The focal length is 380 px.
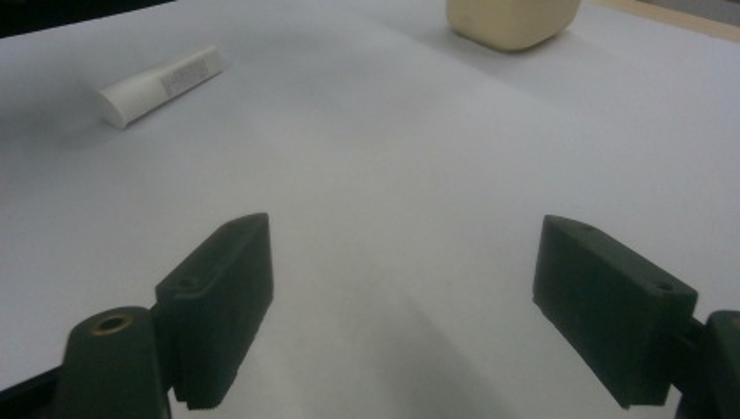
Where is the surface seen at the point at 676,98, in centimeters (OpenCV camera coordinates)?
(19.6, -7.1, 24.0)

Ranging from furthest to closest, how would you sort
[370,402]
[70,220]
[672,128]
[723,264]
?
1. [672,128]
2. [70,220]
3. [723,264]
4. [370,402]

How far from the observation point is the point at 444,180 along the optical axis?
7.86 inches

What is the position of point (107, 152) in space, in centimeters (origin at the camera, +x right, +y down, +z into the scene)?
(-16.0, -3.5, 23.1)

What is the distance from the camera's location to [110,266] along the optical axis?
0.172 m

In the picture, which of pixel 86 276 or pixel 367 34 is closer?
pixel 86 276

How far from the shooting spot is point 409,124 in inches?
9.23

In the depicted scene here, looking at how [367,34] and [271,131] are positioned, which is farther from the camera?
[367,34]

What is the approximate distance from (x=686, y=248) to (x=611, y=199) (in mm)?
36

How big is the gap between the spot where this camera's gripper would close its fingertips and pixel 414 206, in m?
0.078

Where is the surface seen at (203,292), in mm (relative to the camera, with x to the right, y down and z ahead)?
(-28, 14, 64)

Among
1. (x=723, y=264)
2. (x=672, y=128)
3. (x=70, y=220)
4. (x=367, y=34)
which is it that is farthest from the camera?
(x=367, y=34)

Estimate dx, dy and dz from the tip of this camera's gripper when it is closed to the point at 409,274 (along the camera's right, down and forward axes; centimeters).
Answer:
(0.8, 2.1, 5.0)

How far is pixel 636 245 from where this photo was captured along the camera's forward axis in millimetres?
167

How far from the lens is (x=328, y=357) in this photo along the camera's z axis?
0.459 feet

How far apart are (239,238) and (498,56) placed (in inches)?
10.63

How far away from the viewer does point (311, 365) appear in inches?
5.44

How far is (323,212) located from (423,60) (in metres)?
0.166

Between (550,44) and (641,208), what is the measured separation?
175 mm

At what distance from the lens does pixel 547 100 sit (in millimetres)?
246

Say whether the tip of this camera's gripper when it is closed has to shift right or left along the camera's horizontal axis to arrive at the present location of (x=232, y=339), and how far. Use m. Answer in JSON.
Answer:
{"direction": "left", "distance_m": 0.035}

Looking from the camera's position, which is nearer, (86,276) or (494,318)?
(494,318)

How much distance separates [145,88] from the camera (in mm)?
249

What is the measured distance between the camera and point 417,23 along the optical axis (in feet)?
1.104

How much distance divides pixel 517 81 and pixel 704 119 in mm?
110

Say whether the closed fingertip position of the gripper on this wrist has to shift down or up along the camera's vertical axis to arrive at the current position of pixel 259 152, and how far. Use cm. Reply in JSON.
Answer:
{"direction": "up", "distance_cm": 4.0}

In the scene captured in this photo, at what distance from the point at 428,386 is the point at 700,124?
225 millimetres
